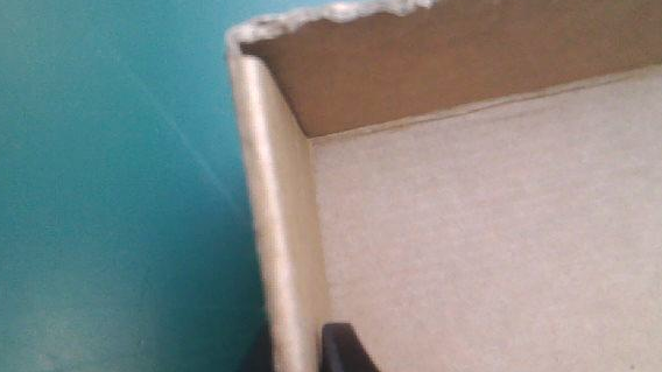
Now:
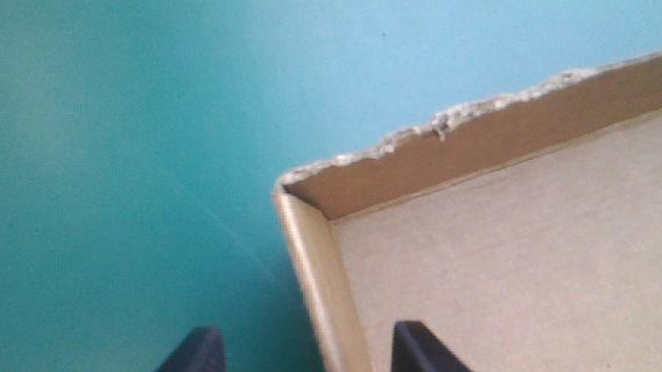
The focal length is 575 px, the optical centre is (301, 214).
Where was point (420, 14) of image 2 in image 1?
out of view
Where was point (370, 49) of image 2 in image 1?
out of view
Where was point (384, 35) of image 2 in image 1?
out of view
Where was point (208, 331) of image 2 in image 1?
on the gripper
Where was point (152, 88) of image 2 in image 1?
out of view
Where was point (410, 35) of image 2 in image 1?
out of view
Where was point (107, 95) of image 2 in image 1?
out of view
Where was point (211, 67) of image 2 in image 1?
out of view
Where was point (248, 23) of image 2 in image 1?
out of view
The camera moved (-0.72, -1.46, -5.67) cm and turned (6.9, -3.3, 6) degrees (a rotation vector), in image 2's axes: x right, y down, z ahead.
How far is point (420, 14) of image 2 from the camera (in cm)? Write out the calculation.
Same point in image 1: out of view, so can't triangulate
Depth ≈ 24.0 cm
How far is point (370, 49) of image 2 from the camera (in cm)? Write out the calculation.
Same point in image 1: out of view, so can't triangulate
Depth ≈ 24.1 cm
